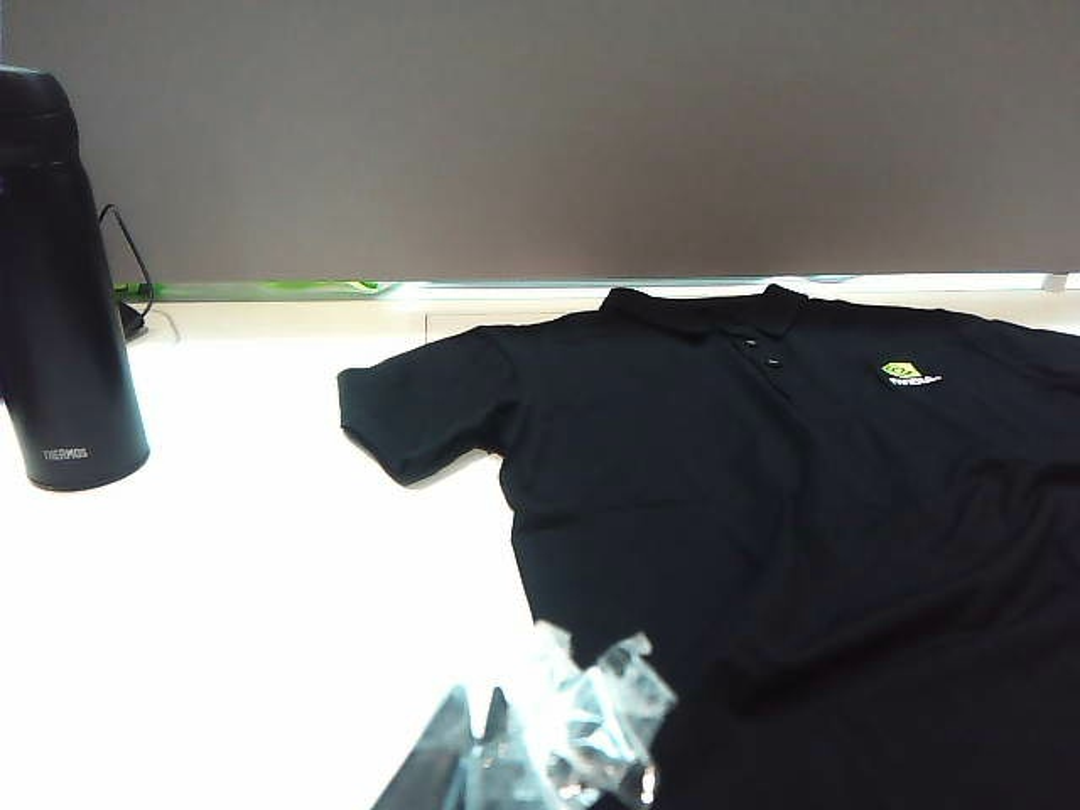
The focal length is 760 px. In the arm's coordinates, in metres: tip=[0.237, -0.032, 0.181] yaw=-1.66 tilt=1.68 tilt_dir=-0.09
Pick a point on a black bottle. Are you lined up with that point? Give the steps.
Black bottle: pixel (58, 287)
Going straight down, the gripper lands: below the image
Error right in the image ~ -0.251 m
Error up in the image ~ 0.320 m
Image right, in the arm's axes = (cos(yaw), sin(yaw)) = (cos(-1.66), sin(-1.66)) = (-0.089, -0.996)
Image up, in the arm's axes = (-sin(yaw), cos(yaw)) = (0.996, -0.089)
Move = error right * image right + error up * image up = -0.251 * (-0.089, -0.996) + 0.320 * (0.996, -0.089) = (0.341, 0.222) m
Goal = tip + move = (0.237, -0.032) + (0.341, 0.222) = (0.578, 0.190) m
Distance to move = sqrt(0.341**2 + 0.222**2) = 0.407 m
Lined up (within 0.02 m)? 0.407 >= 0.02, so no
